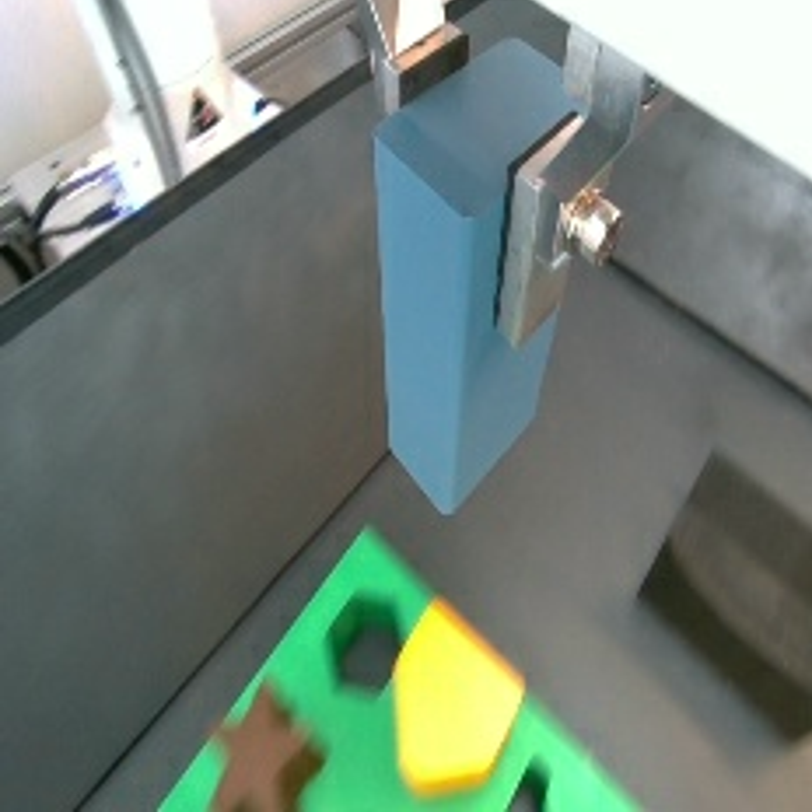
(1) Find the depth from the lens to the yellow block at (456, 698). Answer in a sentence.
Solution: Its depth is about 291 mm.
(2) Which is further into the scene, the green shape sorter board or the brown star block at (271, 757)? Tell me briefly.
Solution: Probably the green shape sorter board.
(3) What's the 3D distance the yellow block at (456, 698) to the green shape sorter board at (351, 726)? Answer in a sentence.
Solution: I'd say 81 mm.
